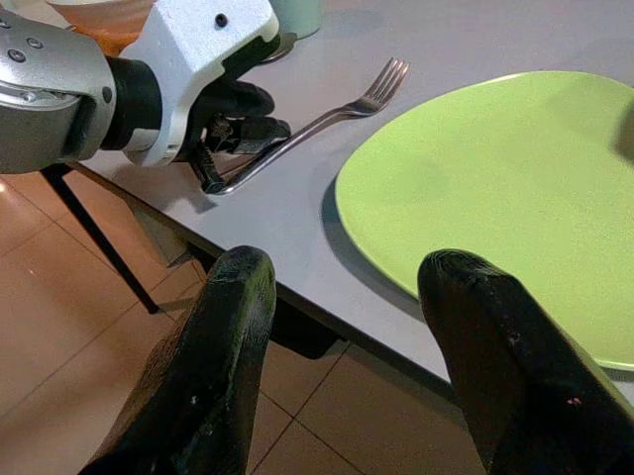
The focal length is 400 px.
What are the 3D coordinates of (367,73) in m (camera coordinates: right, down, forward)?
(0.044, -0.141, 0.353)

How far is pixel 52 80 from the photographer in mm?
160

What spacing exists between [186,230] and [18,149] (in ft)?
0.319

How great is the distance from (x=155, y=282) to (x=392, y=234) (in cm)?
105.4

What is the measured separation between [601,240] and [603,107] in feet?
0.385

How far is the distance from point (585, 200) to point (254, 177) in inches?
7.66

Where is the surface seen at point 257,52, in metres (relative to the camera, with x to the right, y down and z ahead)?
(-0.030, -0.093, 0.206)

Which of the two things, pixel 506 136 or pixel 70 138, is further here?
pixel 506 136

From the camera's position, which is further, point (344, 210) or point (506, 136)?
point (506, 136)

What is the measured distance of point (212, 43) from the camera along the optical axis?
7.39 inches

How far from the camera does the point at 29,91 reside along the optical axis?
6.14 inches

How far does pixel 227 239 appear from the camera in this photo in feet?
0.759

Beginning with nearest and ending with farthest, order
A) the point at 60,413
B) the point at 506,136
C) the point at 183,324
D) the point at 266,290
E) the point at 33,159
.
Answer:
the point at 183,324
the point at 266,290
the point at 33,159
the point at 506,136
the point at 60,413

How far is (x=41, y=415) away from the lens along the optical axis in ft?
2.975

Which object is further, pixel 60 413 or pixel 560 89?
pixel 60 413

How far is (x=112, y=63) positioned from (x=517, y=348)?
20.1cm

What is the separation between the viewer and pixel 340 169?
26.7 centimetres

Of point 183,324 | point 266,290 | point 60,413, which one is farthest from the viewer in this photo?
point 60,413

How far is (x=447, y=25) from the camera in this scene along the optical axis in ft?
1.322

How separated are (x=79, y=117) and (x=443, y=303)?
169mm

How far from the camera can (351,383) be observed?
86.5cm

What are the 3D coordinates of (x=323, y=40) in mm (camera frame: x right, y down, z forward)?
(7, -200, 414)

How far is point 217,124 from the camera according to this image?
23.2 cm
